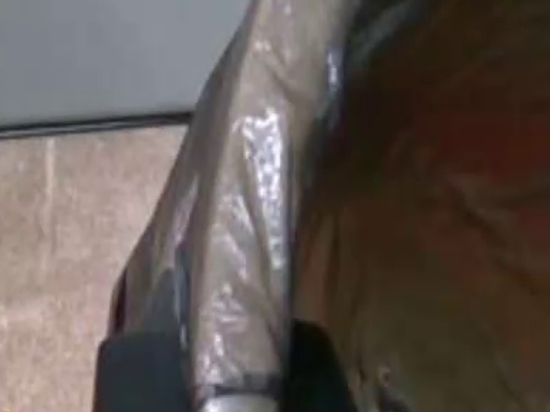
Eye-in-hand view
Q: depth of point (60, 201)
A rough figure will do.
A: approx. 905 mm
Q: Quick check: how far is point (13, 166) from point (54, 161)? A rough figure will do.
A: approx. 58 mm
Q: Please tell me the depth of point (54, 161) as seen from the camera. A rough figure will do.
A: approx. 954 mm
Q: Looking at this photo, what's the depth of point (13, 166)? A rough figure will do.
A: approx. 938 mm
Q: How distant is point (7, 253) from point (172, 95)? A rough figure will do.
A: approx. 302 mm
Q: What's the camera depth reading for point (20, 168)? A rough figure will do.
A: approx. 939 mm
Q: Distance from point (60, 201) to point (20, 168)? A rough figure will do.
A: approx. 84 mm
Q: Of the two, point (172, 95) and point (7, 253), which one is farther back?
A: point (172, 95)
